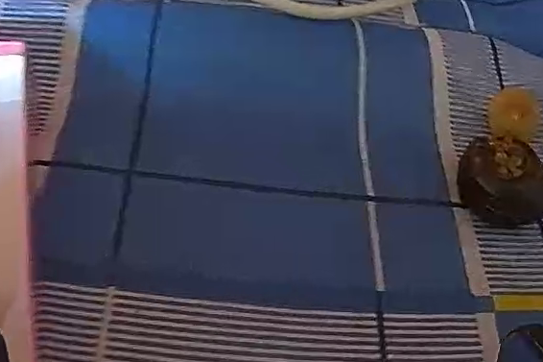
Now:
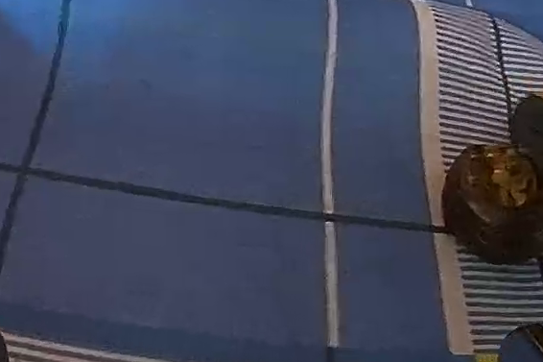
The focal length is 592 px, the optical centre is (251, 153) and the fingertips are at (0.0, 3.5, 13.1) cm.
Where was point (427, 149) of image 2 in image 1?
[443, 144]
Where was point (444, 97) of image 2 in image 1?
[452, 104]
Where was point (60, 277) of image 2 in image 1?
[167, 249]
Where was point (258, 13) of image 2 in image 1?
[301, 47]
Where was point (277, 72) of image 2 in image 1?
[319, 91]
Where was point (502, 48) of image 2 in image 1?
[500, 64]
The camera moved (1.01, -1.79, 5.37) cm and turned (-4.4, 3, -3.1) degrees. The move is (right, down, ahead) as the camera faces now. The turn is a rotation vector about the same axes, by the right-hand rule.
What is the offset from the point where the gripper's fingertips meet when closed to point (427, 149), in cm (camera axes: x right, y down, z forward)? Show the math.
In image 1: (443, 144)
Lens distortion: small
Corrected for the turn = (443, 144) rotated by (4.4, -3, 3.1) degrees = (411, 108)
Shift in y = 108 − 149 = -41 px
Pixels from centre = 108 − 153 = -45 px
Depth = (focal length × move down − pixels from centre × move ahead) ÷ shift = (592 × (-1.79) − (-45) × 5.37) ÷ (-41) = (-1059.68 − (-241.65)) ÷ (-41) = -818.03 ÷ (-41) = 20.0 cm
Right of the camera ≈ 6.2 cm
Down from the camera ≈ -0.1 cm
From the fingertips = (right, down, depth) − fingertips = (6.2, -0.1, 20.0) − (0.0, 3.5, 13.1) = (6.2, -3.6, 6.9) cm
Between the fingers? no
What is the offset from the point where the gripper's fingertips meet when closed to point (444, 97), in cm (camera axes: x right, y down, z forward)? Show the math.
In image 1: (452, 104)
Lens distortion: small
Corrected for the turn = (452, 104) rotated by (4.4, -3, 3.1) degrees = (423, 69)
Shift in y = 69 − 97 = -28 px
Pixels from centre = 69 − 153 = -84 px
Depth = (focal length × move down − pixels from centre × move ahead) ÷ shift = (592 × (-1.79) − (-84) × 5.37) ÷ (-28) = (-1059.68 − (-451.08)) ÷ (-28) = -608.6 ÷ (-28) = 21.7 cm
Right of the camera ≈ 7.4 cm
Down from the camera ≈ -2.1 cm
From the fingertips = (right, down, depth) − fingertips = (7.4, -2.1, 21.7) − (0.0, 3.5, 13.1) = (7.4, -5.6, 8.6) cm
Between the fingers? no
